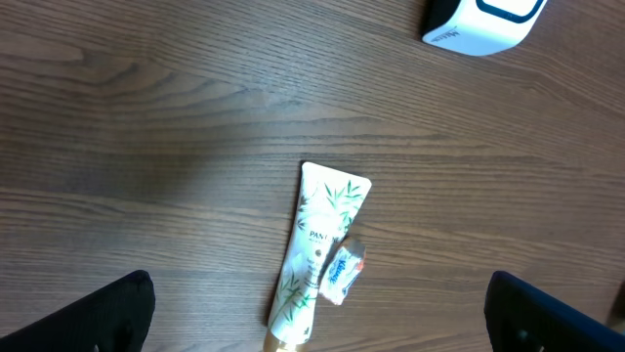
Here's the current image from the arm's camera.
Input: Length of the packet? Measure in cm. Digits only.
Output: 7.0
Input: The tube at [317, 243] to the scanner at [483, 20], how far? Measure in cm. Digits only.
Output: 25.9
